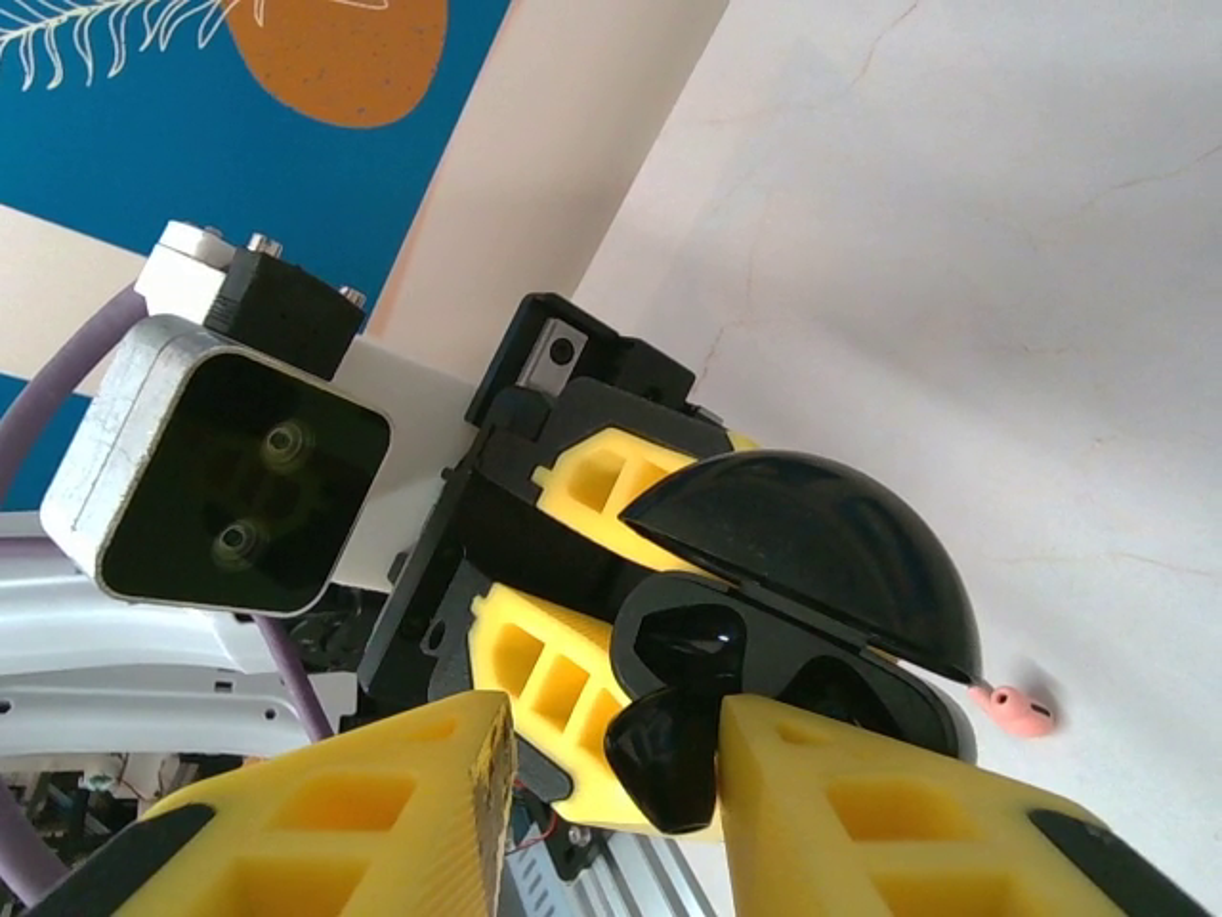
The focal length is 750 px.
Question: After rotating the photo 90 degrees counterclockwise, is the pink earbud at (1024, 717) lower or higher than the domed lid?
Answer: Higher.

Question: Facing the camera, which way do I nudge the pink earbud at (1024, 717) so it gets nearer the domed lid, my left or right?
Answer: Right.

Question: Viewing this photo on a small screen that starts at the top and scrolls down, which of the pink earbud at (1024, 717) or the domed lid comes into view first?
Answer: The domed lid.

Question: To touch the pink earbud at (1024, 717), would the camera have to travel farther than the domed lid is from it?
Answer: Yes.

